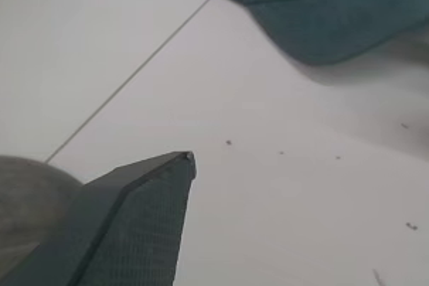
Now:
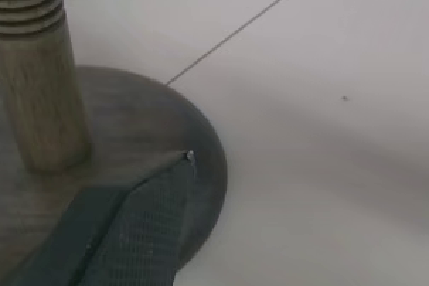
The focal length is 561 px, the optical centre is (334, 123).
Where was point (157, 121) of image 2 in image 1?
[34, 206]
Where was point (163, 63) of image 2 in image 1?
[40, 140]
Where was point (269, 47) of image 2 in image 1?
[150, 102]
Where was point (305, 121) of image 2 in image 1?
hidden
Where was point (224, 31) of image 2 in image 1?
[104, 93]
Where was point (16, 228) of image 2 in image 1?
out of view
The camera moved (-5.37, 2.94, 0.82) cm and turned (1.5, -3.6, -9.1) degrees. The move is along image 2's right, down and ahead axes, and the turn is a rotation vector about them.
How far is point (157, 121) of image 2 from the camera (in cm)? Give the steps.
In image 1: (34, 206)
Lens distortion: too large to triangulate
Depth by eye ≈ 29.7 cm
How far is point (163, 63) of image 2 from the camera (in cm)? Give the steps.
In image 1: (40, 140)
Lens distortion: small
Without the rotation = (40, 140) rotated by (-1.5, 3.6, 9.1) degrees = (83, 111)
Disparity in x = 83 − 163 = -80 px
Pixels from centre = 83 − 334 = -251 px
Depth = (focal length × move right − pixels from centre × move ahead) / disparity = (561 × (-5.37) − (-251) × 0.82) / (-80) = (-3012.57 − (-205.82)) / (-80) = -2806.75 / (-80) = 35.1 cm
